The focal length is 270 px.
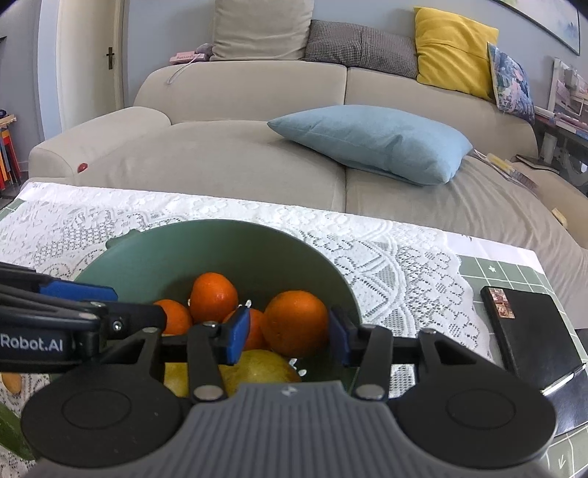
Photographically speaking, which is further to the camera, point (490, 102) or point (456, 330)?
point (490, 102)

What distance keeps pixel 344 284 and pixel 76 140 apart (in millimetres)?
968

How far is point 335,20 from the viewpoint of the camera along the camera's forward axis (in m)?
0.918

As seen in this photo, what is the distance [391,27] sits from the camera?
886 mm

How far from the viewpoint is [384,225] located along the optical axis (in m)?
0.400

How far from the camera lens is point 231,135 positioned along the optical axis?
0.707m

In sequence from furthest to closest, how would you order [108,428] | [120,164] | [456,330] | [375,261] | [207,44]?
[207,44] → [120,164] → [375,261] → [456,330] → [108,428]

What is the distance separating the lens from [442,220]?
0.456 metres

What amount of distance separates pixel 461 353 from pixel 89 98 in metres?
3.023

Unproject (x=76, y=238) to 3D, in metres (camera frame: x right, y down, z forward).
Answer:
(-0.328, -0.016, 0.329)

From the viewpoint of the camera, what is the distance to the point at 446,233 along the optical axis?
39.8cm

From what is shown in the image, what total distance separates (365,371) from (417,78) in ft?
4.030

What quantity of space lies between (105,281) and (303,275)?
15.6 cm

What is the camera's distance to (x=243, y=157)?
58.2cm

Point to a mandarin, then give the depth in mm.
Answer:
(296, 324), 161 mm

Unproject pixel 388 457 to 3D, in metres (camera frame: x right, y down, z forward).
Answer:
(0.017, 0.035, 0.034)

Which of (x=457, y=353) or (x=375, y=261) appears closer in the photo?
(x=457, y=353)

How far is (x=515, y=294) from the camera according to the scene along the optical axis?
0.264m

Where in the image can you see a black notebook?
(529, 331)
